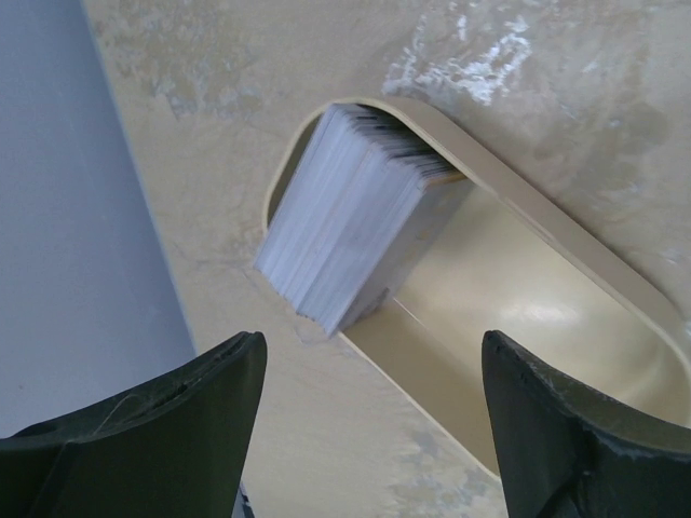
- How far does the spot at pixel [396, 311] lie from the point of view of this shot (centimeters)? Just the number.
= 24.2
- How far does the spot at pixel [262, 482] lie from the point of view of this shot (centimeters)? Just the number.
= 38.0
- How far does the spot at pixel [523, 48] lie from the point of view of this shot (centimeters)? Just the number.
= 17.5
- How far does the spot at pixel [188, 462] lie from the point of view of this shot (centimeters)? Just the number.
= 9.5
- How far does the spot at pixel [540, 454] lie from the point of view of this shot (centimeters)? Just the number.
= 8.6
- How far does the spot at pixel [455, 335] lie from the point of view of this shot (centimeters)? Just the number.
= 23.3
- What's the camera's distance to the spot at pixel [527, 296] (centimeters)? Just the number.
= 20.5
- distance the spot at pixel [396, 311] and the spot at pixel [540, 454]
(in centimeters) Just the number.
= 15.7
